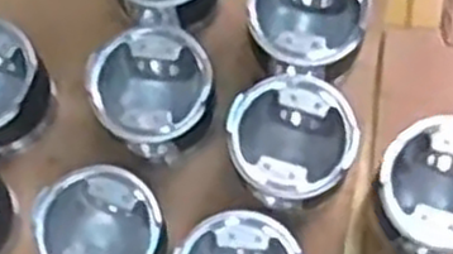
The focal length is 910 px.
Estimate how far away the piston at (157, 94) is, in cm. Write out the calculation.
Edge pixels: (155, 25), (156, 162)
Physical span ≈ 11.5 cm
Apparent span = √((156 − 155)² + (162 − 25)²) = 137 px
Distance = focal length × physical span ÷ apparent span = 910 × 11.5 ÷ 137 = 76.4 cm
